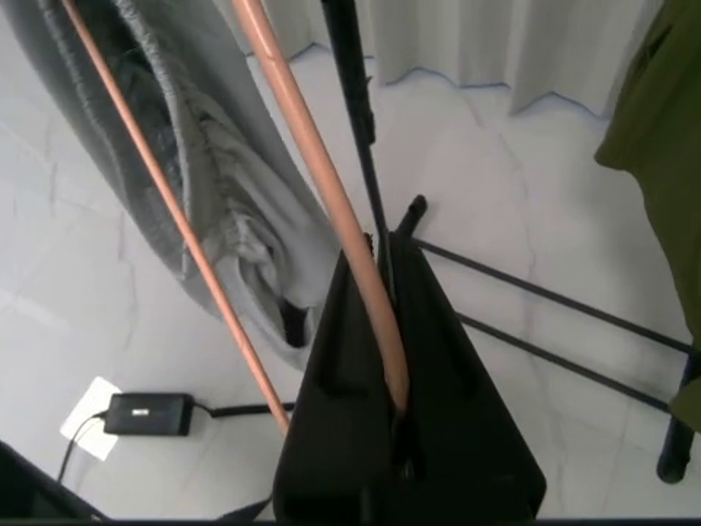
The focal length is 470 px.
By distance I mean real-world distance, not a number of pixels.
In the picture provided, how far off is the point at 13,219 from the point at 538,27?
64.90 inches

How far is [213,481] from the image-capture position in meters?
1.065

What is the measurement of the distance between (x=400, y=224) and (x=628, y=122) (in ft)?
2.090

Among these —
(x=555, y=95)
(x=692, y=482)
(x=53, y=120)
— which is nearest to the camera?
(x=692, y=482)

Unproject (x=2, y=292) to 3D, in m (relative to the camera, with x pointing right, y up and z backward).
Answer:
(-1.048, -0.090, -1.377)

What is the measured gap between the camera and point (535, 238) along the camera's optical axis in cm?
119.5

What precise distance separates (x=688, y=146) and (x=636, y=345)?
0.595m

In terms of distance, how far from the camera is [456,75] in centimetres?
141.3

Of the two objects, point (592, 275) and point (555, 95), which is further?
point (555, 95)

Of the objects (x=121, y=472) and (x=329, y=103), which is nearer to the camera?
(x=121, y=472)

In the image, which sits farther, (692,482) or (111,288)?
(111,288)

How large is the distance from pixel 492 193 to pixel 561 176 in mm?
183

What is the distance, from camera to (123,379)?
1.201 metres

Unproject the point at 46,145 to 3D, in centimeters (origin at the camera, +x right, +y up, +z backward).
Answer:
(-107.5, 41.6, -162.1)

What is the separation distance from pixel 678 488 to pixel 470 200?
767 millimetres

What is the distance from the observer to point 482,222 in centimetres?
123.9

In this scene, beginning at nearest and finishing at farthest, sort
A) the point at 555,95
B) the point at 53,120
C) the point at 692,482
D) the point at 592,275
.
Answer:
the point at 692,482, the point at 592,275, the point at 555,95, the point at 53,120

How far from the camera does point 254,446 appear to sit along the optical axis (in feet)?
3.561

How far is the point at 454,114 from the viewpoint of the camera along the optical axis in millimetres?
1400

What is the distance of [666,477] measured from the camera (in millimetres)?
921

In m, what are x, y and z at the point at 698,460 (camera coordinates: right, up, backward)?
(0.685, -0.390, -0.936)

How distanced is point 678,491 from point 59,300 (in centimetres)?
157.1

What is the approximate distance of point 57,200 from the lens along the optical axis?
150.0cm
